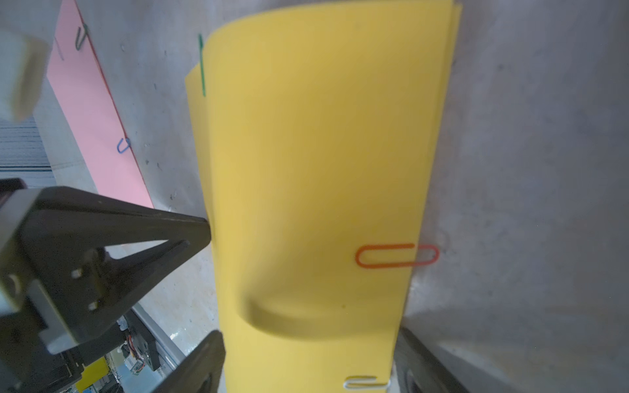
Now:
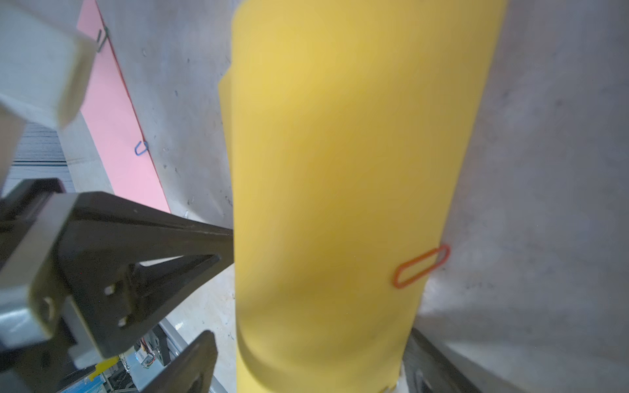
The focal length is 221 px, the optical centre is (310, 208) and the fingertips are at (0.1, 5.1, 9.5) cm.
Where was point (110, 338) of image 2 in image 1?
[81, 322]
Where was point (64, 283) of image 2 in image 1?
[31, 268]
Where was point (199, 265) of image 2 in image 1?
[169, 252]
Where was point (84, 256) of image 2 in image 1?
[48, 239]
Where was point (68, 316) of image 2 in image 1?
[37, 300]
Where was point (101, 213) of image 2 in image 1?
[64, 204]
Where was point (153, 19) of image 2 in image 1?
[131, 16]
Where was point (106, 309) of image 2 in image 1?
[75, 293]
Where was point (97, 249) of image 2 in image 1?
[63, 234]
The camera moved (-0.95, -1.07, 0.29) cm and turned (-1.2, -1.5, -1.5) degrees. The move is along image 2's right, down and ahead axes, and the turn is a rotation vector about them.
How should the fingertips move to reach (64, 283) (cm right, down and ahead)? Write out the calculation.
Same point in image 1: (31, 268)
Lens distortion: small
Without the rotation = (31, 268) rotated by (1.2, 1.5, 1.5) degrees = (46, 254)
Shift in y = 254 - 283 = -29 px
Pixels from centre = 254 - 208 = 46 px
Depth = (focal length * move down - pixels from centre * move ahead) / shift = (221 * (-1.07) - 46 * 0.29) / (-29) = (-236.47 - 13.34) / (-29) = -249.81 / (-29) = 8.6 cm
Right of the camera ≈ -9.6 cm
Down from the camera ≈ 2.7 cm
From the fingertips = (right, down, depth) - fingertips = (-9.6, 2.7, 8.6) - (0.1, 5.1, 9.5) = (-9.7, -2.4, -0.9) cm
If I closed now, would that point be between the fingertips? no
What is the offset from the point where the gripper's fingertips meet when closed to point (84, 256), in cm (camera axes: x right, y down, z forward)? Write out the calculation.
Same point in image 1: (48, 239)
Lens distortion: small
Without the rotation = (48, 239) rotated by (1.2, 1.5, 1.5) degrees = (61, 227)
Shift in y = 227 - 256 = -29 px
Pixels from centre = 227 - 208 = 19 px
Depth = (focal length * move down - pixels from centre * move ahead) / shift = (221 * (-1.07) - 19 * 0.29) / (-29) = (-236.47 - 5.51) / (-29) = -241.98 / (-29) = 8.3 cm
Right of the camera = (x - centre x) * depth / focal length = (84 - 310) * 8.3 / 221 = -8.5 cm
Down from the camera = (y - centre y) * depth / focal length = (256 - 208) * 8.3 / 221 = 1.8 cm
From the fingertips = (right, down, depth) - fingertips = (-8.5, 1.8, 8.3) - (0.1, 5.1, 9.5) = (-8.6, -3.3, -1.2) cm
If I closed now, would that point be between the fingertips? no
